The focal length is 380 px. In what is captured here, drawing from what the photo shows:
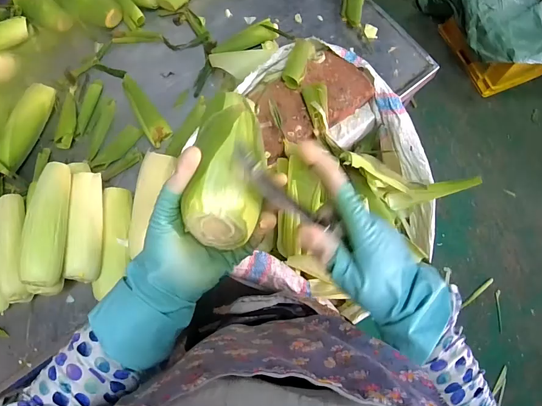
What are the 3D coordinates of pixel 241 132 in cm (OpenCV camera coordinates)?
(-2.7, -6.8, 35.9)

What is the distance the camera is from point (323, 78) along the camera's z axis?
61.3cm

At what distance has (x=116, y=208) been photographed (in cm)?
56.1

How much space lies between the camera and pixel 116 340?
0.312 metres

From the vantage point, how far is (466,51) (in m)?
1.677

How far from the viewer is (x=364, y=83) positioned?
2.045ft

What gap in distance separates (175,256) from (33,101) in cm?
49.6

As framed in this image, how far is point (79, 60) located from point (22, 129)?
0.662 ft

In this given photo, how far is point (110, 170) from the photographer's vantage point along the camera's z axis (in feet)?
2.040

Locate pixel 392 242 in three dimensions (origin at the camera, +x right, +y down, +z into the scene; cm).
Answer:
(11.3, 3.3, 33.3)

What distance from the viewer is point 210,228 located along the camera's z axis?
0.316 metres

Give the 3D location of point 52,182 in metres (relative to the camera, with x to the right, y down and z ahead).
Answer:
(-0.321, -0.037, 0.488)

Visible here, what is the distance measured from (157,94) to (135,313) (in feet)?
1.601

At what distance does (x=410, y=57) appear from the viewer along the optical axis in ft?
2.265

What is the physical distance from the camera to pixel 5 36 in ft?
2.080
